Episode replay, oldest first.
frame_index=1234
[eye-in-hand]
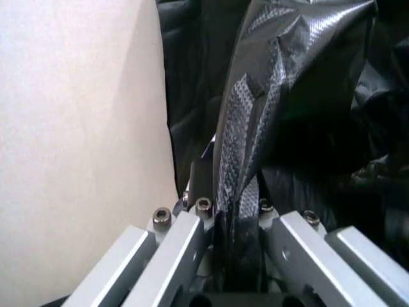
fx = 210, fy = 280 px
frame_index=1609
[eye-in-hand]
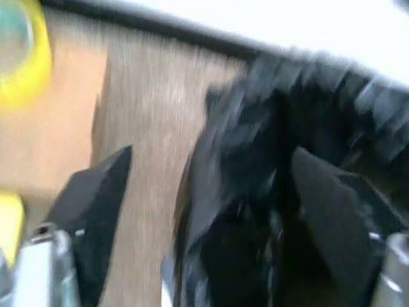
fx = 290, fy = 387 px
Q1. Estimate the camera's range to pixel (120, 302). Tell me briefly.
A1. Measured from the camera, pixel (120, 302) is 15.4 inches away.

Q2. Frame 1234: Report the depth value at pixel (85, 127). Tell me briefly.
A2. From the lens, pixel (85, 127) is about 13.5 inches away.

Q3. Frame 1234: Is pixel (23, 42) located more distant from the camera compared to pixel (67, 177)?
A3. No

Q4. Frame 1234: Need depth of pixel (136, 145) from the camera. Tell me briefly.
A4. The picture puts pixel (136, 145) at a depth of 15.3 inches.

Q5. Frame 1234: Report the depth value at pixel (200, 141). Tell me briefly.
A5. The picture puts pixel (200, 141) at a depth of 14.7 inches.

